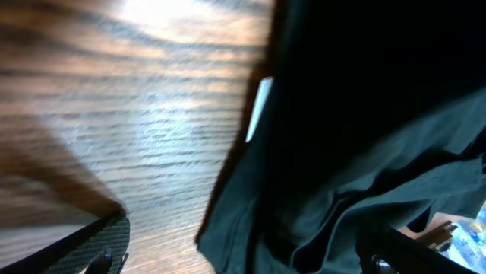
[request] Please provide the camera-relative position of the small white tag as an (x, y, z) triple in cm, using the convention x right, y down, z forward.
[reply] [0.8, -1.9, 8.8]
